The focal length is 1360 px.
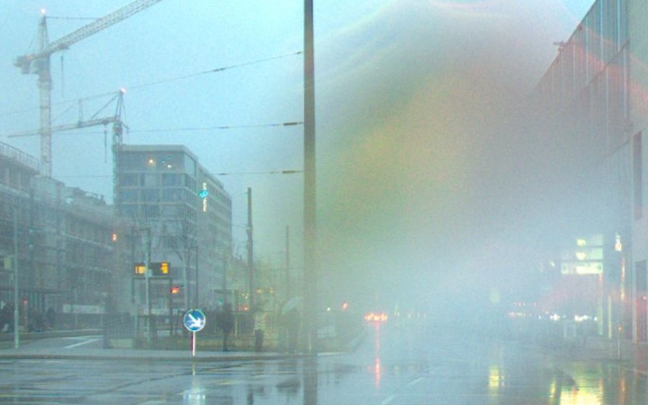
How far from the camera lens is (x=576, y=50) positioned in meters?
55.9

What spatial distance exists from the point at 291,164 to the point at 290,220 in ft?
5.01

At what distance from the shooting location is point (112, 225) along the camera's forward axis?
3960 cm

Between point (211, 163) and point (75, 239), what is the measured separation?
4340 mm

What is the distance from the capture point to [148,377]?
129ft

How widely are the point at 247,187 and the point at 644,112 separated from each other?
25.2 metres

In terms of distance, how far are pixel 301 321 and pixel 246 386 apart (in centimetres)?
840

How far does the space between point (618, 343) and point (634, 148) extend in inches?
394

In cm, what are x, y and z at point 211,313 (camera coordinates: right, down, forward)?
(-323, 307, 3979)

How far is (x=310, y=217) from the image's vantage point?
151ft

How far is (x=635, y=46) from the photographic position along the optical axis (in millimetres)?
61076

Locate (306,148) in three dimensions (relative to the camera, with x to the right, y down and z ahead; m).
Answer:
(-0.56, -1.71, 46.17)

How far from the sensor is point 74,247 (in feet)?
129

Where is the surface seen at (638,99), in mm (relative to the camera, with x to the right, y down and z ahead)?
(14050, -4425, 60308)

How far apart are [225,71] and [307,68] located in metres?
2.78

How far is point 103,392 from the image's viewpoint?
3921cm

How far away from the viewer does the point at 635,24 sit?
61.4m

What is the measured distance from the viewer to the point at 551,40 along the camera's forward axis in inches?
2207
